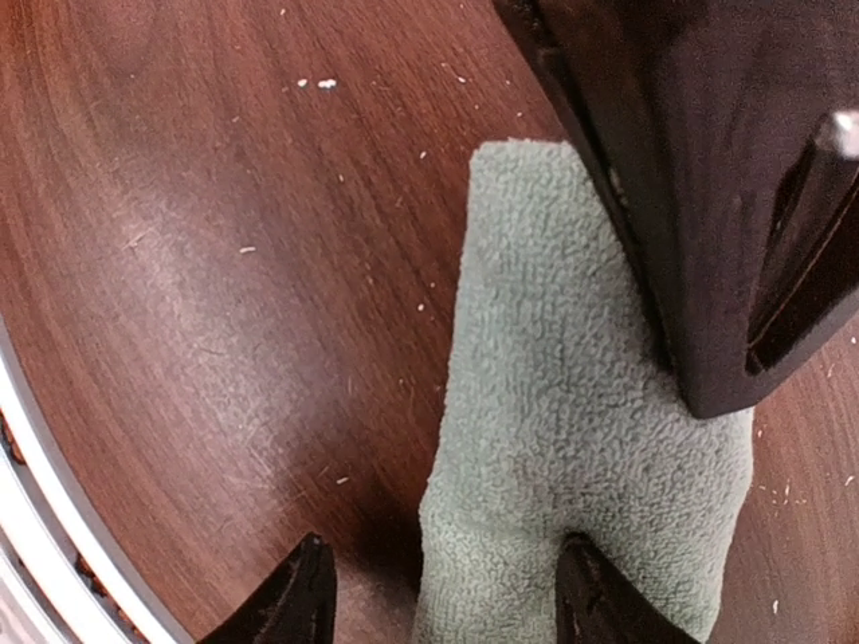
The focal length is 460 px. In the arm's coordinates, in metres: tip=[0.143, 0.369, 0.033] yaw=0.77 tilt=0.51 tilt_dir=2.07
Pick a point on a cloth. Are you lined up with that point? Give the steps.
Cloth: at (571, 436)
Going straight down, the gripper lands at: (441, 557)
Gap right in the picture ≈ 0.023 m
Gap up in the picture ≈ 0.031 m
Picture right, in the arm's axes = (cos(yaw), sin(yaw)) = (cos(0.77), sin(0.77)) = (0.718, 0.696)
Picture up, in the arm's axes = (-sin(yaw), cos(yaw)) = (-0.696, 0.718)
Move = gap right * picture right + gap up * picture up = 0.023 * (0.718, 0.696) + 0.031 * (-0.696, 0.718) = (-0.005, 0.038) m
New position = tip + move = (0.143, 0.369) + (-0.005, 0.038) = (0.138, 0.407) m
Distance to move = sqrt((-0.005)^2 + 0.038^2) = 0.038 m
Lined up (within 0.02 m)? 0.038 >= 0.02, so no
